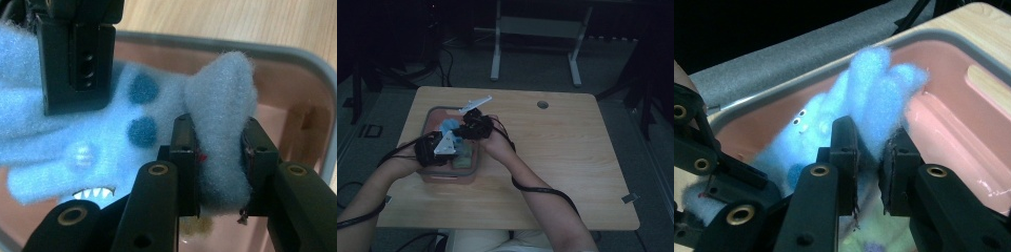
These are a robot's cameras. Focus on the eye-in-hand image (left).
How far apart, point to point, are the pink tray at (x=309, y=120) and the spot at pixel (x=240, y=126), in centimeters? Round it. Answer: 13 centimeters
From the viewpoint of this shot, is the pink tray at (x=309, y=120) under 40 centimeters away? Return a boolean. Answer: true
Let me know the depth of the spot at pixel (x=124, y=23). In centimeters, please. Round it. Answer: 33 centimeters
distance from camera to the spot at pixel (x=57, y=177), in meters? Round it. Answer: 0.11 meters
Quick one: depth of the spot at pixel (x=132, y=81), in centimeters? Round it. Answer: 11 centimeters
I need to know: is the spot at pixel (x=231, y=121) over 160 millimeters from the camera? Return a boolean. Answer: false
